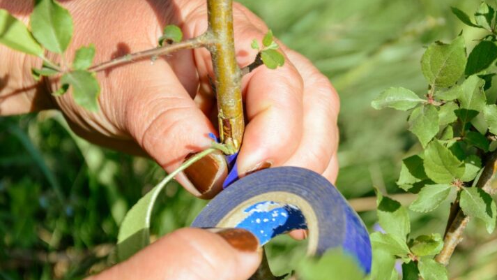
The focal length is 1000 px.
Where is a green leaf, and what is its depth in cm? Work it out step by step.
Location: (143, 214)
Endpoints: (118, 257), (209, 148)
Span in the image = √((209 − 118)² + (257 − 148)²) = 142 px
Real span ≈ 4.7 cm
Distance = focal length × real span ÷ span in the image = 1000 × 4.7 ÷ 142 = 33.1 cm
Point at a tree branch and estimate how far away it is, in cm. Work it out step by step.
Location: (154, 52)
Endpoints: (87, 70), (210, 38)
Span in the image = √((210 − 87)² + (70 − 38)²) = 127 px
Real span ≈ 3.9 cm
Distance = focal length × real span ÷ span in the image = 1000 × 3.9 ÷ 127 = 30.7 cm
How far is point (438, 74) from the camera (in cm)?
31.4
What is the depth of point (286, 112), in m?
0.39
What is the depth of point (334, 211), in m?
0.31
